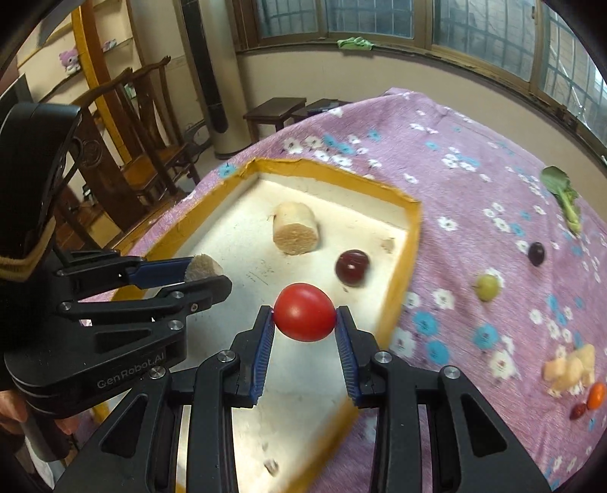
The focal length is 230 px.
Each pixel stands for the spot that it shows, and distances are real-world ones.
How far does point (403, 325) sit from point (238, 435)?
148 mm

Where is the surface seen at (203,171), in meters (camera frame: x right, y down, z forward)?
(-0.801, -0.664, 1.695)

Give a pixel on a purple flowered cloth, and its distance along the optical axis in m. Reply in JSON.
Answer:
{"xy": [474, 159], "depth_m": 0.293}

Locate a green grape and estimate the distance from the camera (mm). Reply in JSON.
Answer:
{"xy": [486, 287], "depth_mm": 153}

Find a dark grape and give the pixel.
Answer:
(536, 253)

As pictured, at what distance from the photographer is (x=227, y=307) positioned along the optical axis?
181 millimetres

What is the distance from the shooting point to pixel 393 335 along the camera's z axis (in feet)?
0.522

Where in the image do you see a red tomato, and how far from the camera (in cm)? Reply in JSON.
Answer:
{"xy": [304, 313], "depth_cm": 10.5}

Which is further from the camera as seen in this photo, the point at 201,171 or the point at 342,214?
the point at 201,171

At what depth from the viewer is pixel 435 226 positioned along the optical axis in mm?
215

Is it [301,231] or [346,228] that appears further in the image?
[346,228]

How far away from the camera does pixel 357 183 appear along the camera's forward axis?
0.662 feet

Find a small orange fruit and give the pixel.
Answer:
[596,394]

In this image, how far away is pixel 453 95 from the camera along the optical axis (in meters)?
0.746

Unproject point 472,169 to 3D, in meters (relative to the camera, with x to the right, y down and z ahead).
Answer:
(0.269, -0.131, 0.275)

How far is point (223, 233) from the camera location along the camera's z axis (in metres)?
0.223

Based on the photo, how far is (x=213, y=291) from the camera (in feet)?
0.462

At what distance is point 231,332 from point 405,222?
0.180 metres

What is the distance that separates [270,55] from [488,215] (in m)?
1.730

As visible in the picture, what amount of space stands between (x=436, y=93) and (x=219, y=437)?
132.3 cm

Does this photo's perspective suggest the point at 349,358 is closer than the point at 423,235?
Yes

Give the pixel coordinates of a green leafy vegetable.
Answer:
[565, 197]

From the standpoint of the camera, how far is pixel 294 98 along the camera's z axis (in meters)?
1.263
